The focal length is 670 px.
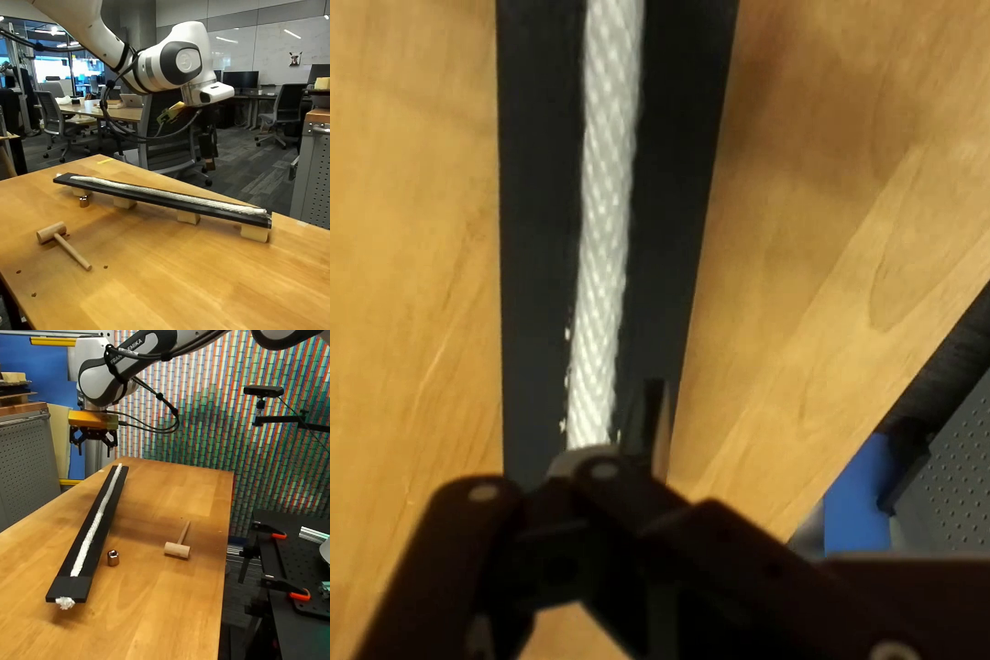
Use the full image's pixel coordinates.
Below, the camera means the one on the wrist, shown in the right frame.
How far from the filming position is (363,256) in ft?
0.98

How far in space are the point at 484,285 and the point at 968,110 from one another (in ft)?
0.71

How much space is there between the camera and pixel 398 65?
0.844 ft

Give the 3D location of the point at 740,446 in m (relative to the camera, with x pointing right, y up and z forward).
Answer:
(0.044, -0.063, 0.357)

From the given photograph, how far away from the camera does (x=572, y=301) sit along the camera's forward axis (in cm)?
24.3

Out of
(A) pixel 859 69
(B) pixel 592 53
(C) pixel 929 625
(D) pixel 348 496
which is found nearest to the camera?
(C) pixel 929 625

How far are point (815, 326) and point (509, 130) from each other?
169 mm

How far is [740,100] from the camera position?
0.26 metres

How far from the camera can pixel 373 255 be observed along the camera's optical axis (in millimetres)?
300

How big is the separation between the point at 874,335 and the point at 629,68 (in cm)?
18.3

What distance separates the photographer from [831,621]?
71mm

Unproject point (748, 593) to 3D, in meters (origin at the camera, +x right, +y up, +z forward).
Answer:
(0.011, -0.031, 0.079)

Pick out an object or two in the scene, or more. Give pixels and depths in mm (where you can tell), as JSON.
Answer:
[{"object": "black bar", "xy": [540, 275], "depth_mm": 238}, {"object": "white rope", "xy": [609, 183]}]

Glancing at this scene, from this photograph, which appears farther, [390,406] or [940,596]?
[390,406]

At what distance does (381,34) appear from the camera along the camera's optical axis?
0.25 m

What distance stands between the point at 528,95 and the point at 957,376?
112.6 cm

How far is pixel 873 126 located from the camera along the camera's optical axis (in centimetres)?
26.3

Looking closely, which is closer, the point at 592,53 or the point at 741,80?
the point at 592,53
